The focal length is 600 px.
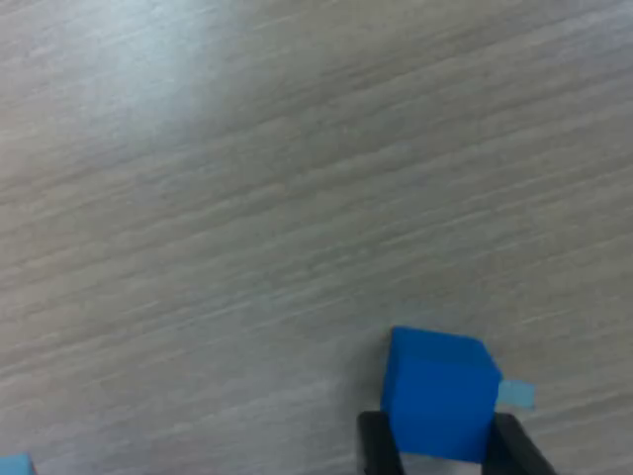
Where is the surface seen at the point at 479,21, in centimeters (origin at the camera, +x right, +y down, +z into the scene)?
(4.3, -5.8, 16.1)

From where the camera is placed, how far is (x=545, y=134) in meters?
0.165

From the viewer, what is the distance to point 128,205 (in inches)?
6.87

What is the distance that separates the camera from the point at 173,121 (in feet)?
0.557

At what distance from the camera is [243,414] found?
183 millimetres

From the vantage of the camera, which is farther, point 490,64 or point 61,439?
point 61,439

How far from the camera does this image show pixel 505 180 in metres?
0.167

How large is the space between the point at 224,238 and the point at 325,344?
0.043m

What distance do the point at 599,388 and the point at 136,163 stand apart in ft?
0.483

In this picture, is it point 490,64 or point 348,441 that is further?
point 348,441

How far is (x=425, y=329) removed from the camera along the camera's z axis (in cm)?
17.6

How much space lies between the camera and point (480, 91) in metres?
0.164

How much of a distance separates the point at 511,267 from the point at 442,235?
0.071ft

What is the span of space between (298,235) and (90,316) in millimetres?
67

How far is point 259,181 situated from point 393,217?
39 millimetres

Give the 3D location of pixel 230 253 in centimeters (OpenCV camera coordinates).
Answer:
(-2.5, 0.4, 17.5)

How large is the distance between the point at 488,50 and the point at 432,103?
1.9 cm

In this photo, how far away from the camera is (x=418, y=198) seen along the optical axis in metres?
0.170

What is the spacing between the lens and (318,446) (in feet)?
0.603

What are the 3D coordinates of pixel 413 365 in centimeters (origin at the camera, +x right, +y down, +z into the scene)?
(2.4, 3.1, 15.1)
